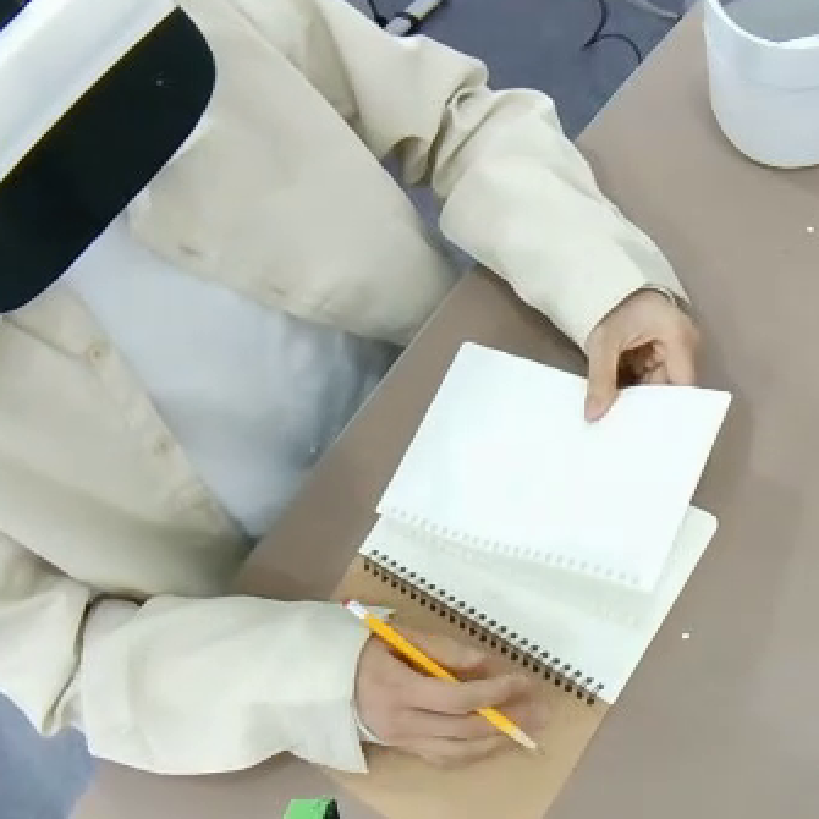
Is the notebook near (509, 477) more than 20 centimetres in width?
no
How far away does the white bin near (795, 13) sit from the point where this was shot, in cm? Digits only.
59.9
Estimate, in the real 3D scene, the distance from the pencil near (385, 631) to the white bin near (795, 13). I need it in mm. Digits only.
572
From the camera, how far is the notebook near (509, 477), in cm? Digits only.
58.3
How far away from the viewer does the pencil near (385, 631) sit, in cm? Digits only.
54.5
